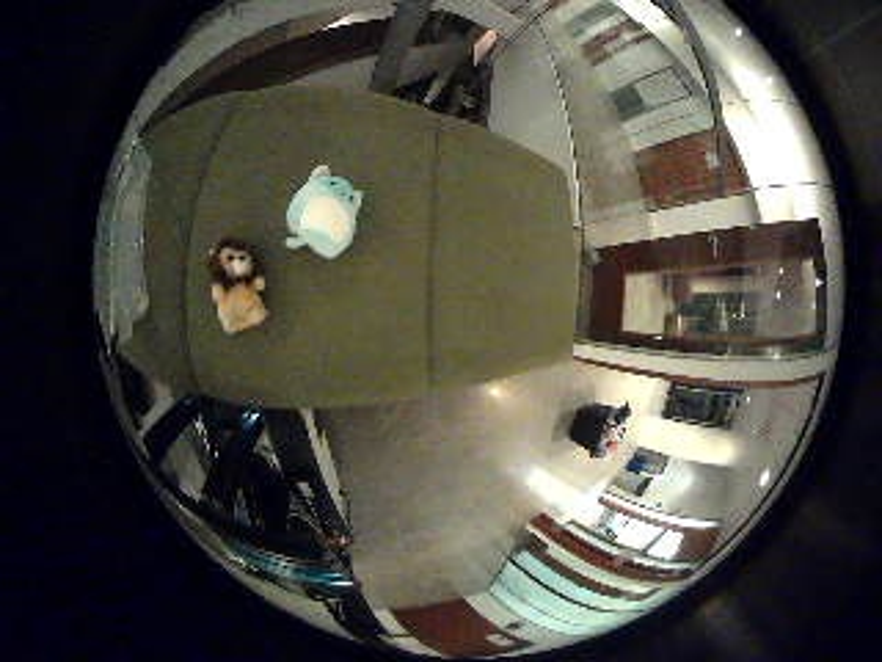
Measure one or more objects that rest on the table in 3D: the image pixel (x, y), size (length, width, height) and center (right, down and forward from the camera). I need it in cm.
light blue plush toy: [323, 211]; [13.5, 11.2, 11.8]; [-19.7, -17.9, 28.5] cm

